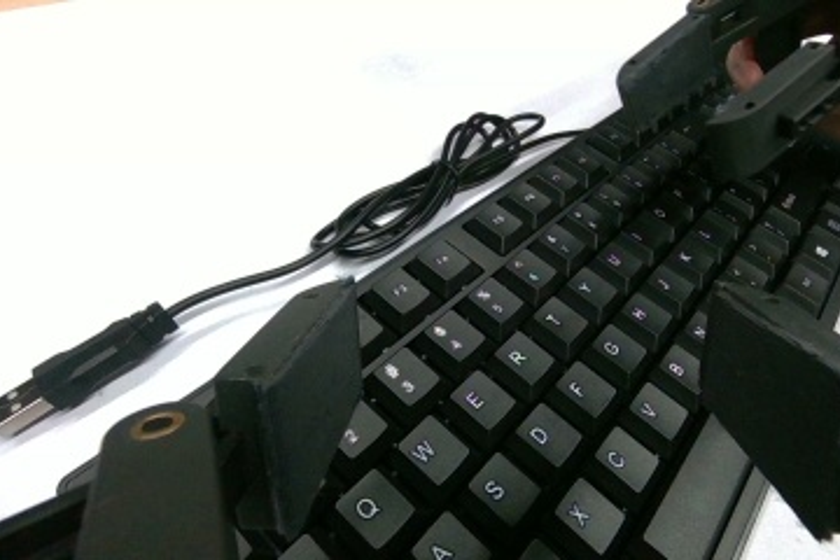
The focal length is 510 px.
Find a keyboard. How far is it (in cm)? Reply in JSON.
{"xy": [537, 446], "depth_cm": 13.1}
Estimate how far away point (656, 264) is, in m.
0.189
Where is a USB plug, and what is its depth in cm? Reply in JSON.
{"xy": [87, 367], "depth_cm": 13.6}
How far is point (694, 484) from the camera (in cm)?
13.3
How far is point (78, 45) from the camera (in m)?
0.256
